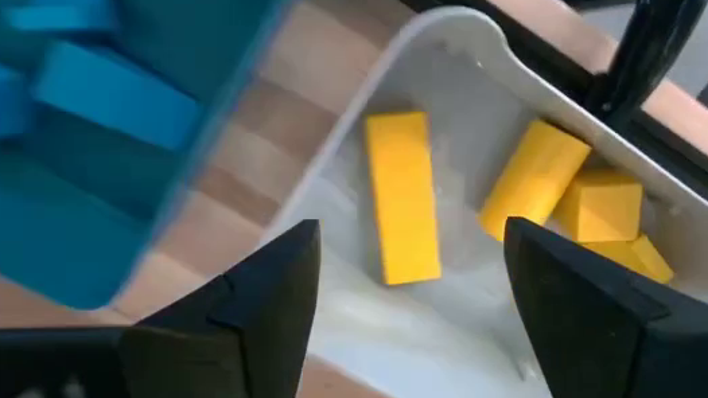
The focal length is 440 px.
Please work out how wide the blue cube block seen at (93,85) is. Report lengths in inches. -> 1.3
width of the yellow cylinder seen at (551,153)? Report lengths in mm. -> 31
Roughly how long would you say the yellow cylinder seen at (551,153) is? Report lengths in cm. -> 6.2
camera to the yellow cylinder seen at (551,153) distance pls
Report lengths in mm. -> 213
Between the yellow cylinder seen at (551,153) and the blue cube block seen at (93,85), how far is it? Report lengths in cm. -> 21.9
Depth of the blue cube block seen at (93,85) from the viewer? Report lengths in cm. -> 20.0
